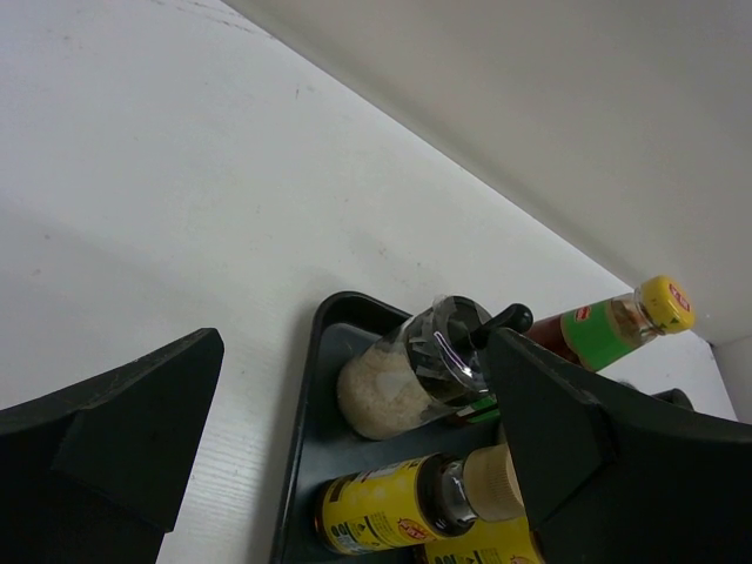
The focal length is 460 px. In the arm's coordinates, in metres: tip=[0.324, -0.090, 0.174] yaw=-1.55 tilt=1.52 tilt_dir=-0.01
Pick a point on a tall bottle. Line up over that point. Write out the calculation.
Tall bottle: pixel (591, 335)
Going straight down, the gripper lands at: (199, 457)
Error right in the image ≈ 0.177 m
Error up in the image ≈ 0.064 m
Image right, in the arm's axes = (cos(yaw), sin(yaw)) = (cos(-1.55), sin(-1.55)) = (0.021, -1.000)
Image up, in the arm's axes = (-sin(yaw), cos(yaw)) = (1.000, 0.021)
Move = error right × image right + error up × image up = 0.177 × (0.021, -1.000) + 0.064 × (1.000, 0.021) = (0.068, -0.176) m
Goal = tip + move = (0.324, -0.090) + (0.068, -0.176) = (0.392, -0.266) m
Distance to move = √(0.068² + (-0.176)²) = 0.189 m
Lined up already (within 0.02 m)? 0.189 ≥ 0.02, so no
